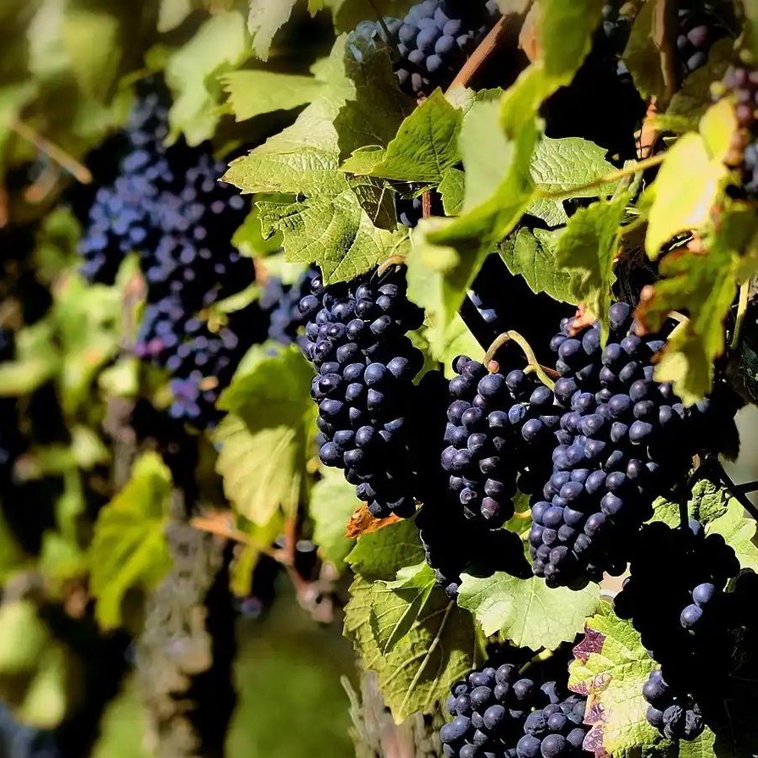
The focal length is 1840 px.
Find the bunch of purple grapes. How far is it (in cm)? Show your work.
Pixel: (175, 253)
Edges: (140, 92), (213, 421)
Size in the image = √((213 − 140)² + (421 − 92)²) = 337 px
Real size ≈ 22.3 cm
Depth = focal length × real size / size in the image = 1840 × 22.3 / 337 = 121.8 cm
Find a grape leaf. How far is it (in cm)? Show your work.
Pixel: (483, 196)
Edges: (428, 310), (534, 68)
Size in the image = √((534 − 428)² + (310 − 68)²) = 264 px
Real size ≈ 11.5 cm
Depth = focal length × real size / size in the image = 1840 × 11.5 / 264 = 80.2 cm
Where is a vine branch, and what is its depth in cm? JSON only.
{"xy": [753, 514], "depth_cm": 89.8}
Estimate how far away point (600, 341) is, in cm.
82.5
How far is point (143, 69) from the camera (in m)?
1.280
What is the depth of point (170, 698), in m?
1.370
